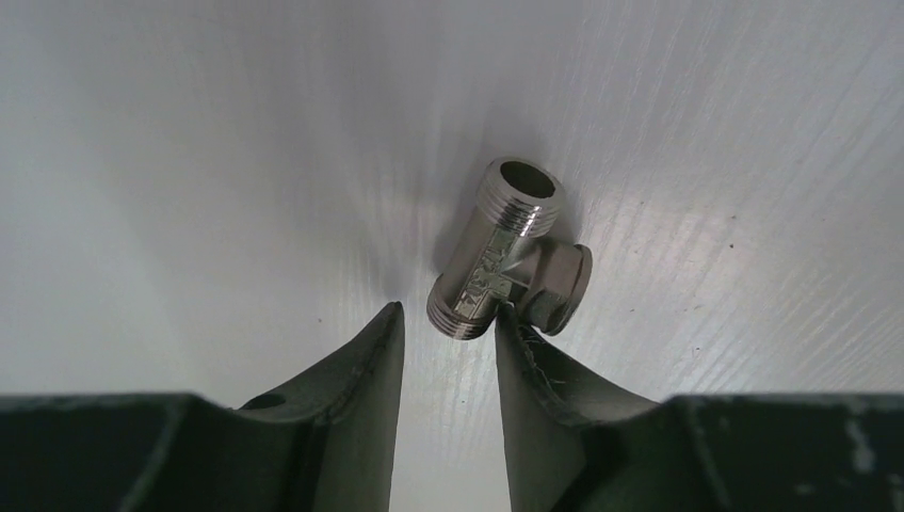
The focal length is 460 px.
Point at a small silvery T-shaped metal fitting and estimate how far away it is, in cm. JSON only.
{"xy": [513, 266], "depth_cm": 12.0}
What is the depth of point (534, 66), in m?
0.099
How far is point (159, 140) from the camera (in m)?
0.123
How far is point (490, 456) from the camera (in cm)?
21.4
